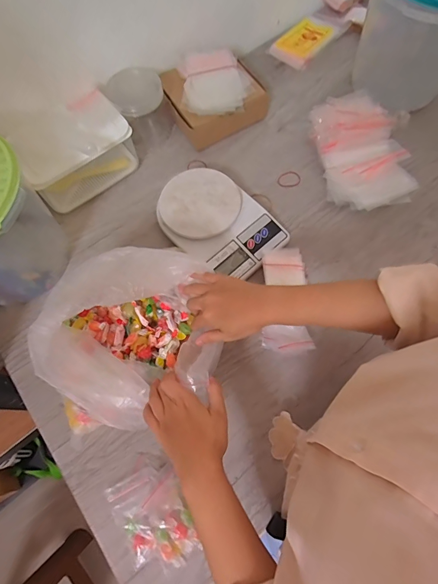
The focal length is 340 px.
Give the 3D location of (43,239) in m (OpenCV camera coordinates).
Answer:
(-0.303, -0.092, 0.584)

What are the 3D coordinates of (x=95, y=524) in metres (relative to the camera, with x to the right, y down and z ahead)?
(-0.159, 0.301, 0.436)

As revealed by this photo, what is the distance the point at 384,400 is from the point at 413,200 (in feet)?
1.41

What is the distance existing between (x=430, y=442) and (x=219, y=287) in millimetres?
260

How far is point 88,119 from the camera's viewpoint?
22.00 inches

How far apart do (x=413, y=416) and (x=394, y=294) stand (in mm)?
142

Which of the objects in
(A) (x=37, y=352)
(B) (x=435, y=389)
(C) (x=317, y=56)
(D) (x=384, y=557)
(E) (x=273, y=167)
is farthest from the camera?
(C) (x=317, y=56)

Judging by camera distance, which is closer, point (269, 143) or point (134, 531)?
point (134, 531)

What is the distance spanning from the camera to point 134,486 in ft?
1.43

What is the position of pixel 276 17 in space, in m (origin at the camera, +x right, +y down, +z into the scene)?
(0.123, -0.589, 0.724)

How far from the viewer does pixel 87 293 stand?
1.296 ft

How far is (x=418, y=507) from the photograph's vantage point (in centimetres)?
18.8

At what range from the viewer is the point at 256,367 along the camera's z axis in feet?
1.61

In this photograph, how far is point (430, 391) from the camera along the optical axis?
23.9cm

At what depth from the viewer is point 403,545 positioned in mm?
181

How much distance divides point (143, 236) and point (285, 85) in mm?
438

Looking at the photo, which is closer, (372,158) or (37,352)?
(37,352)

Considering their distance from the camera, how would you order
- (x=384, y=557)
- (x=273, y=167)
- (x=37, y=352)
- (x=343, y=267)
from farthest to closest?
(x=273, y=167) > (x=343, y=267) > (x=37, y=352) > (x=384, y=557)

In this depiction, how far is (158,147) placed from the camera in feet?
2.15

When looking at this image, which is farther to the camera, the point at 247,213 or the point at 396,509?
the point at 247,213

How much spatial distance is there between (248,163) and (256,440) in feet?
1.53

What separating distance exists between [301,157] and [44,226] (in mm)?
475

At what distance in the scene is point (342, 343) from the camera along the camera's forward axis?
1.626 feet
